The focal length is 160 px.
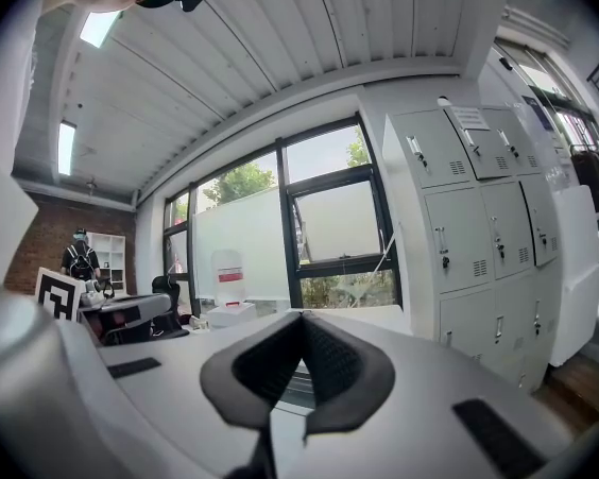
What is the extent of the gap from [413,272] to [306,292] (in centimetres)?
105.6

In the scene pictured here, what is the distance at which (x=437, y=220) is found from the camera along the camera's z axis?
537 mm

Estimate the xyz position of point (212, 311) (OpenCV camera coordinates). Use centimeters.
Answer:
(-65.9, 55.3, 109.2)

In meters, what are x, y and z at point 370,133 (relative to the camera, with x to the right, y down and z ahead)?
(0.612, -0.922, 1.169)

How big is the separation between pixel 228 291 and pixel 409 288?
50.32 inches

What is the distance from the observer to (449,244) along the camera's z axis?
0.510 m

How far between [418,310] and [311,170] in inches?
60.28

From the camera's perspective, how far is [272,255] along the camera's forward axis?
1677 mm

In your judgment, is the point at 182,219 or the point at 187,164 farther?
the point at 182,219

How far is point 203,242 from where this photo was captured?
2.129 meters

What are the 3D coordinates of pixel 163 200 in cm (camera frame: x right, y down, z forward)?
(-269.5, -75.4, 257.7)

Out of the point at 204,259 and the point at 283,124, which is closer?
the point at 283,124

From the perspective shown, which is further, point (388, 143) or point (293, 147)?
point (293, 147)

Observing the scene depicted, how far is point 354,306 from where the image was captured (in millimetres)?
1432

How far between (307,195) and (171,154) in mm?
2264

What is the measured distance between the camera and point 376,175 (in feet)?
4.130

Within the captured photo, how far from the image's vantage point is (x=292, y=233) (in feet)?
5.046

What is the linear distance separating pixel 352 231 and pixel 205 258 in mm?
1958

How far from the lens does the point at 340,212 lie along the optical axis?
1550 mm

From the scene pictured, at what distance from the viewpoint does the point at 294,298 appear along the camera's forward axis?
146.4cm

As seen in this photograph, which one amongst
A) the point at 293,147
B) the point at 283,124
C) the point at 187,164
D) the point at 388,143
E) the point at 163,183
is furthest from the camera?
the point at 163,183

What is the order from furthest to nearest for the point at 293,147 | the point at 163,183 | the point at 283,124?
the point at 163,183
the point at 293,147
the point at 283,124

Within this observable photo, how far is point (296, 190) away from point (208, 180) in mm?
1550
